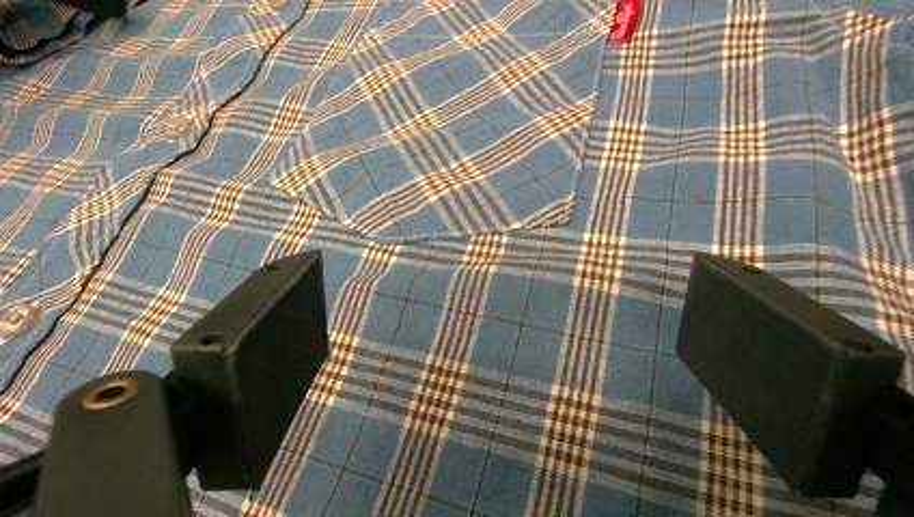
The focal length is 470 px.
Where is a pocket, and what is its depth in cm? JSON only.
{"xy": [436, 154], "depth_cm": 16.4}
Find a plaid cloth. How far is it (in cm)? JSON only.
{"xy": [509, 164], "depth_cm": 15.4}
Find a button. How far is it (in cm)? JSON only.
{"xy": [179, 126], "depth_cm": 20.5}
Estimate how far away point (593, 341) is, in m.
0.12
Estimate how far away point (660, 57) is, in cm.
16.6
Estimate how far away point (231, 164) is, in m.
0.18
